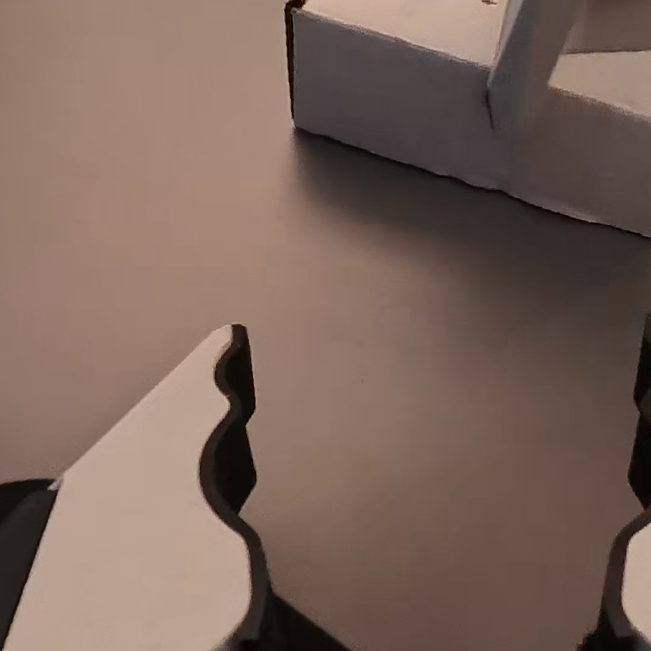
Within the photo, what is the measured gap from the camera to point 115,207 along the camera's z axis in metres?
0.260

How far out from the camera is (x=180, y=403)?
0.111m

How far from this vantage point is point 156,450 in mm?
100

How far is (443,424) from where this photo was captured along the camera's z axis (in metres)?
0.217

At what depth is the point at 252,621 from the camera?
0.237 feet

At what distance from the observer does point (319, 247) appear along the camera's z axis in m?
0.253

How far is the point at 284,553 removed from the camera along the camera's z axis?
0.196 meters

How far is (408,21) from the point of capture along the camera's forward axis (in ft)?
0.768

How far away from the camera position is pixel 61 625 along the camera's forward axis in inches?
2.98
